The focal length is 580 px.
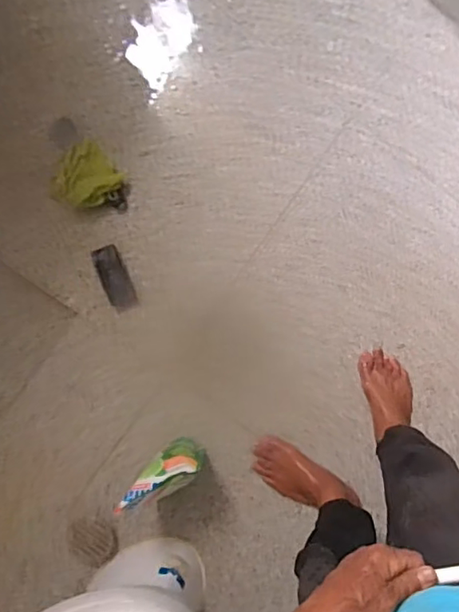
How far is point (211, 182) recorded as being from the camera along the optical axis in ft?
3.72

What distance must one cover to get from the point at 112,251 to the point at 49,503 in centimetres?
51.5

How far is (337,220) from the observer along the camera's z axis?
1.10 m

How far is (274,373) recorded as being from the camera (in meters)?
1.11

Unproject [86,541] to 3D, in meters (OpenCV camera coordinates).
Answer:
(-0.282, 0.478, 1.172)

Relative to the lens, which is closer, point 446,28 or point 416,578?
point 416,578

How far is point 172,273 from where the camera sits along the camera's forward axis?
114.4 cm

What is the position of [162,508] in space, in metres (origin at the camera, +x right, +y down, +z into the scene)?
(-0.131, 0.410, 1.151)

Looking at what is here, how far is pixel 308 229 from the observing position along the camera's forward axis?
43.58 inches

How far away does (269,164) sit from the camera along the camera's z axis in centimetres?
111.5

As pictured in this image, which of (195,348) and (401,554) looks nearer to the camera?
(401,554)

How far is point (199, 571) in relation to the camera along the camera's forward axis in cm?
113.9

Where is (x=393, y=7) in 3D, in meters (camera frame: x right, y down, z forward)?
(0.302, -0.529, 1.075)

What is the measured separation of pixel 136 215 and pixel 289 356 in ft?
1.26

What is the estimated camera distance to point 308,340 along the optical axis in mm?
1107

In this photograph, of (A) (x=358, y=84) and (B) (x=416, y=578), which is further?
(A) (x=358, y=84)

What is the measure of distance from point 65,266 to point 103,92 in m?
0.32

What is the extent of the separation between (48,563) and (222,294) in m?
0.64

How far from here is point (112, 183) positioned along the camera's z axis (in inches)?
43.73

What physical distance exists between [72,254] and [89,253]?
0.116 ft

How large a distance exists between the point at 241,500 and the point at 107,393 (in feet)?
1.11
